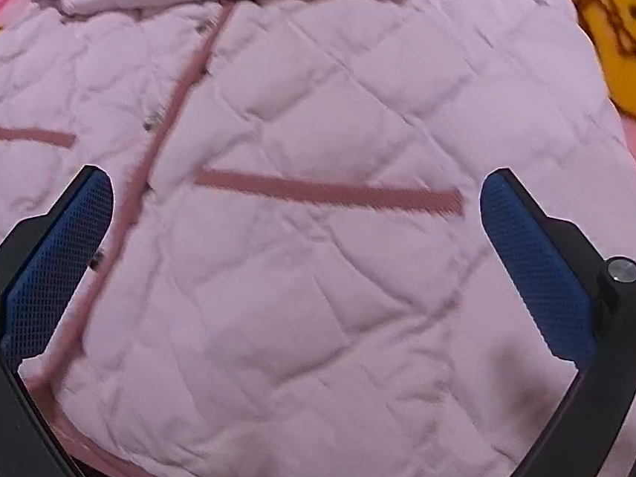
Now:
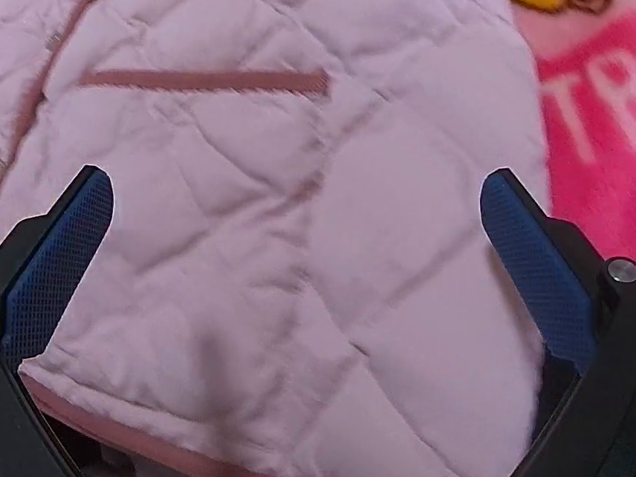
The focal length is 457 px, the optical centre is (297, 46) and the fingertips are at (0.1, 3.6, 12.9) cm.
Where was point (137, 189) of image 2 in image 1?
[274, 304]
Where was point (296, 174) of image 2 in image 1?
[438, 295]
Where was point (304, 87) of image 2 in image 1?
[440, 206]
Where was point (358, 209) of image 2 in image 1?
[498, 329]
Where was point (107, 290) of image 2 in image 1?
[241, 398]
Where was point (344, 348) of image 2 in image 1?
[487, 452]
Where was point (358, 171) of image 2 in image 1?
[494, 291]
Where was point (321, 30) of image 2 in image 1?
[452, 147]
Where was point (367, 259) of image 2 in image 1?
[506, 374]
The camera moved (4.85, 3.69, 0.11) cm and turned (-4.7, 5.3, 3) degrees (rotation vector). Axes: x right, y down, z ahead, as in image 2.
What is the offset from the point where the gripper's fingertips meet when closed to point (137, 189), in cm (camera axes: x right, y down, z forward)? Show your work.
Match in image 1: (274, 304)
Lens distortion: too large to triangulate
Depth ≈ 18.3 cm
Right of the camera ≈ -6.9 cm
Down from the camera ≈ 6.2 cm
From the fingertips = (right, down, depth) - fingertips = (-6.9, 6.2, 18.3) - (0.1, 3.6, 12.9) = (-7.0, 2.6, 5.4) cm
Between the fingers? no
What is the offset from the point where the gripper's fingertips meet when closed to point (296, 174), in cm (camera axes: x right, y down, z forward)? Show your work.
Match in image 1: (438, 295)
Lens distortion: too large to triangulate
Depth ≈ 17.8 cm
Right of the camera = (x - centre x) * depth / focal length = (296 - 297) * 17.8 / 457 = 0.0 cm
Down from the camera = (y - centre y) * depth / focal length = (174 - 46) * 17.8 / 457 = 5.0 cm
From the fingertips = (right, down, depth) - fingertips = (0.0, 5.0, 17.8) - (0.1, 3.6, 12.9) = (-0.1, 1.4, 4.9) cm
Between the fingers? no
